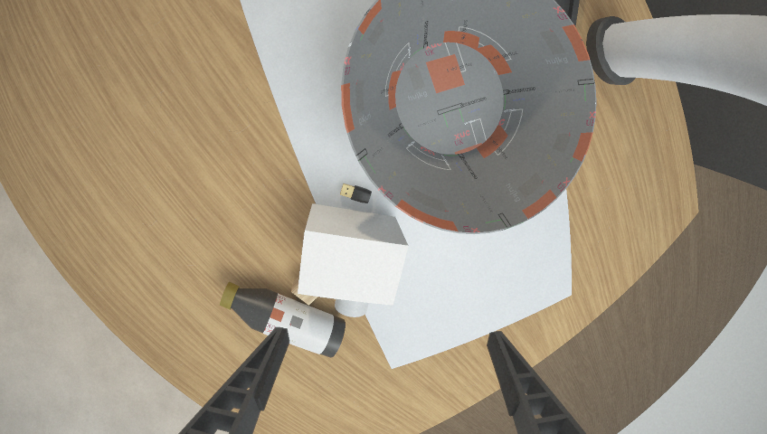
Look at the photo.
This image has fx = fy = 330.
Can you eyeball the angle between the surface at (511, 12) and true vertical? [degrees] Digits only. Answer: 29
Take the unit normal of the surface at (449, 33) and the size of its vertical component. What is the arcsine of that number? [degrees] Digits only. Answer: 31
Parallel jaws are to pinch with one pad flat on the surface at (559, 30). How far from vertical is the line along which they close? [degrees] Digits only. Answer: 63
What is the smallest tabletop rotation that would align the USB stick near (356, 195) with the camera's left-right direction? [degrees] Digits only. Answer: 19
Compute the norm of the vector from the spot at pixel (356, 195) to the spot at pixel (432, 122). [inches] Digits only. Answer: 4
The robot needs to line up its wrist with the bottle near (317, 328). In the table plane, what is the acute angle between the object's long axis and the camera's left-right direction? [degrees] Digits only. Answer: 29
